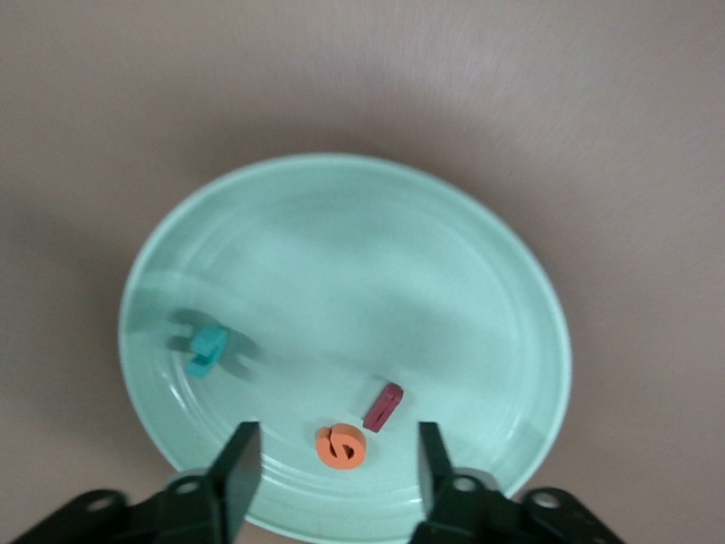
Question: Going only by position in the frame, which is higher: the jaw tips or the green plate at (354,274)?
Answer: The green plate at (354,274) is higher in the frame.

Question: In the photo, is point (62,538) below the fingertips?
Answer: Yes.

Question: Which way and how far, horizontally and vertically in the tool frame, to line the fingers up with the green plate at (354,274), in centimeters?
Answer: Shift 0.5 centimeters right and 6.0 centimeters up.

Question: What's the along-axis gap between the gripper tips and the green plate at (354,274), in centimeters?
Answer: 3.7 centimeters along the approach axis.

